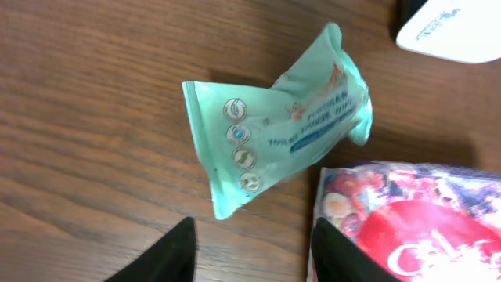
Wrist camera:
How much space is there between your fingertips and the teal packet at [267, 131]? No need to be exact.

My estimate: 0.06m.

